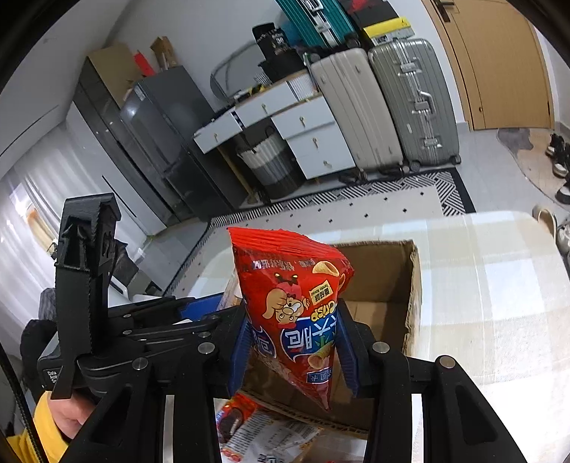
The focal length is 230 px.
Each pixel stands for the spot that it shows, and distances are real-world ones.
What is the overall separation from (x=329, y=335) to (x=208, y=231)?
2345 mm

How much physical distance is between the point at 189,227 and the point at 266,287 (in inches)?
114.99

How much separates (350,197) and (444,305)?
1.203 metres

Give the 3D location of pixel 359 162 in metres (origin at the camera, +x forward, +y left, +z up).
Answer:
(1.428, -0.491, 0.467)

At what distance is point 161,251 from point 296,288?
310.0 cm

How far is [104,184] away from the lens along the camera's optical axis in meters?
2.683

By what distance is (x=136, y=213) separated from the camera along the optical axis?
306.1 cm

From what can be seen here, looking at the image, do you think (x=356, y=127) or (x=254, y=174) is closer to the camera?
(x=356, y=127)

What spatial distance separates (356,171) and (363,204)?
1.235 ft

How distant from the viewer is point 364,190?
4.392 ft

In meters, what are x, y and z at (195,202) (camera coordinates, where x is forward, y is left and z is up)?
(2.410, 0.999, 0.340)

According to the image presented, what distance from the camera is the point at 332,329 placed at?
9.9 centimetres

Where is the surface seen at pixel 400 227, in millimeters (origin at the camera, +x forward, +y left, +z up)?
(351, -194, 10)

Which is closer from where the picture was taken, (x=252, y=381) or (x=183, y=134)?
(x=252, y=381)

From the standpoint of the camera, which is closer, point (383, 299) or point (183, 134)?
point (383, 299)

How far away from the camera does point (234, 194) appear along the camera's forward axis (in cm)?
220.8

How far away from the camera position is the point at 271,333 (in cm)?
9.3

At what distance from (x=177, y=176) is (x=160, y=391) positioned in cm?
248.4

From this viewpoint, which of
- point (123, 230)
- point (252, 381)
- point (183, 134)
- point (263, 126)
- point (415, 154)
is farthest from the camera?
point (123, 230)

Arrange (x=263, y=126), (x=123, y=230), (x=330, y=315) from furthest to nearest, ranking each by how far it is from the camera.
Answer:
(x=123, y=230) → (x=263, y=126) → (x=330, y=315)

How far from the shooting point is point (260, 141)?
5.676 feet

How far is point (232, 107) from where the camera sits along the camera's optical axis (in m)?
1.478

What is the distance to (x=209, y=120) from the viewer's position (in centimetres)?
169.4
